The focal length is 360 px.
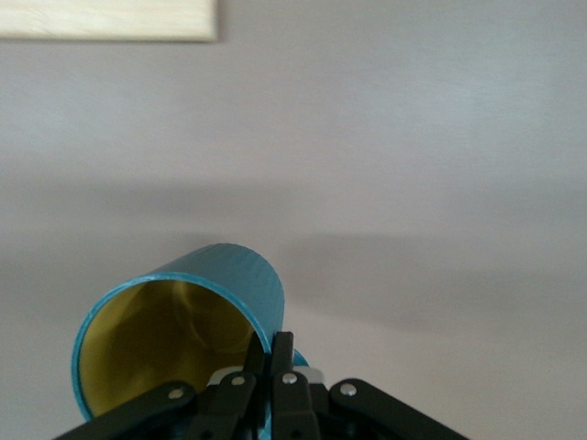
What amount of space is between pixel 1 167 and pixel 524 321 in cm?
49.7

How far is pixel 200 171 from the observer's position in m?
0.313

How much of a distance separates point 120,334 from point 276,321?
0.075 metres

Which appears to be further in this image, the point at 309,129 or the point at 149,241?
the point at 149,241

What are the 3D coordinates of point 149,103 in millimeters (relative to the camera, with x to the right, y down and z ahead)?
(-126, -102, 305)

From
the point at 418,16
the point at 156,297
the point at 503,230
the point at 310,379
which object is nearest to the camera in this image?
the point at 310,379

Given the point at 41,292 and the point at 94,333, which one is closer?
the point at 94,333

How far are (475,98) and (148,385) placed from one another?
0.306 meters

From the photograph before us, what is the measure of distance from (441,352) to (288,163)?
0.738ft

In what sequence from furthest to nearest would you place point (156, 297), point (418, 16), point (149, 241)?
point (149, 241)
point (418, 16)
point (156, 297)

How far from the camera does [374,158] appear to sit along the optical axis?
0.988 feet

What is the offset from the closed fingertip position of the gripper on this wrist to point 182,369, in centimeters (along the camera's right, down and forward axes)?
(-5.3, 2.3, 3.3)

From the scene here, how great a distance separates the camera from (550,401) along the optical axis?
33.2 centimetres

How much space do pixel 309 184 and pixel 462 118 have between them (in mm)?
137

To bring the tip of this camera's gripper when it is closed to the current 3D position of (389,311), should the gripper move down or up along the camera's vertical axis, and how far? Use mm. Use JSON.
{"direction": "down", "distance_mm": 23}

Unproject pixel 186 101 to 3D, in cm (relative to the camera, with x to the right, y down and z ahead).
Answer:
(-9.3, -10.3, 30.2)

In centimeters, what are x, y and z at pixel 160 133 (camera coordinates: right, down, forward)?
(-11.9, -7.7, 30.9)

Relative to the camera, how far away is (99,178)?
0.318m

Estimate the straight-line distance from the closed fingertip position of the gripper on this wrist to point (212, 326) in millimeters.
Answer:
71

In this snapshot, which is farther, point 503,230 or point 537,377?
point 537,377

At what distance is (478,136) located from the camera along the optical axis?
0.958 ft

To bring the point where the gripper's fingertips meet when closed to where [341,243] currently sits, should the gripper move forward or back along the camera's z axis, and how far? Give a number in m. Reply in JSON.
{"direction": "forward", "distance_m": 0.153}

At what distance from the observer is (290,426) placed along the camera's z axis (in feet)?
0.286

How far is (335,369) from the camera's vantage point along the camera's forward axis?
0.340 metres

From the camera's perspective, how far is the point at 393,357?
334 millimetres

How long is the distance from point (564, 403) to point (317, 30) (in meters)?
0.404

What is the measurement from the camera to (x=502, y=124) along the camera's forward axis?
0.289m
